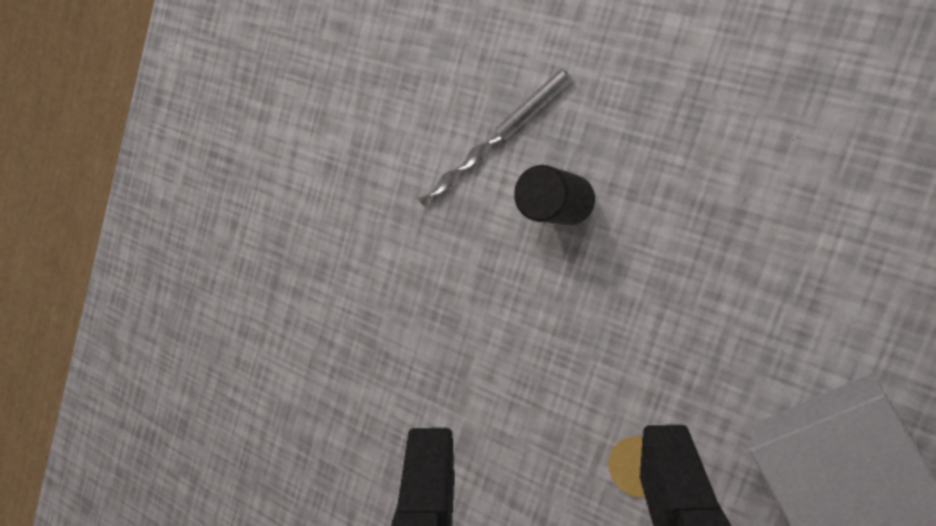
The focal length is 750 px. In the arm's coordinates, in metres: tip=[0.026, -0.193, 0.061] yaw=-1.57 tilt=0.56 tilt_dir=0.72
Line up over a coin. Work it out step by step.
Coin: pixel (626, 465)
Where the gripper would land: (672, 355)
Error right in the picture ≈ -0.017 m
Error up in the picture ≈ -0.042 m
Picture right, in the arm's axes = (cos(yaw), sin(yaw)) = (cos(-1.57), sin(-1.57)) = (0.001, -1.000)
Picture up, in the arm's axes = (-sin(yaw), cos(yaw)) = (1.000, 0.001)
Move = error right * picture right + error up * picture up = -0.017 * (0.001, -1.000) + (-0.042) * (1.000, 0.001) = (-0.042, 0.017) m
New position = tip + move = (0.026, -0.193) + (-0.042, 0.017) = (-0.016, -0.176) m
Length of the move = sqrt((-0.042)^2 + 0.017^2) = 0.045 m
Lined up to begin with (within 0.02 m)? 0.045 >= 0.02, so no
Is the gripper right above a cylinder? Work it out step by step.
Cylinder: pixel (553, 196)
Where the gripper would land: (672, 355)
Error right in the picture ≈ -0.033 m
Error up in the picture ≈ 0.058 m
Picture right, in the arm's axes = (cos(yaw), sin(yaw)) = (cos(-1.57), sin(-1.57)) = (0.001, -1.000)
Picture up, in the arm's axes = (-sin(yaw), cos(yaw)) = (1.000, 0.001)
Move = error right * picture right + error up * picture up = -0.033 * (0.001, -1.000) + 0.058 * (1.000, 0.001) = (0.058, 0.033) m
New position = tip + move = (0.026, -0.193) + (0.058, 0.033) = (0.084, -0.160) m
Length of the move = sqrt(0.058^2 + 0.033^2) = 0.067 m
Lined up (within 0.02 m)? 0.067 >= 0.02, so no
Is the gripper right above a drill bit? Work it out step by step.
Drill bit: pixel (500, 133)
Where the gripper would land: (672, 355)
Error right in the picture ≈ -0.065 m
Error up in the picture ≈ 0.086 m
Picture right, in the arm's axes = (cos(yaw), sin(yaw)) = (cos(-1.57), sin(-1.57)) = (0.001, -1.000)
Picture up, in the arm's axes = (-sin(yaw), cos(yaw)) = (1.000, 0.001)
Move = error right * picture right + error up * picture up = -0.065 * (0.001, -1.000) + 0.086 * (1.000, 0.001) = (0.086, 0.065) m
New position = tip + move = (0.026, -0.193) + (0.086, 0.065) = (0.112, -0.128) m
Length of the move = sqrt(0.086^2 + 0.065^2) = 0.108 m
Lined up (within 0.02 m)? 0.108 >= 0.02, so no
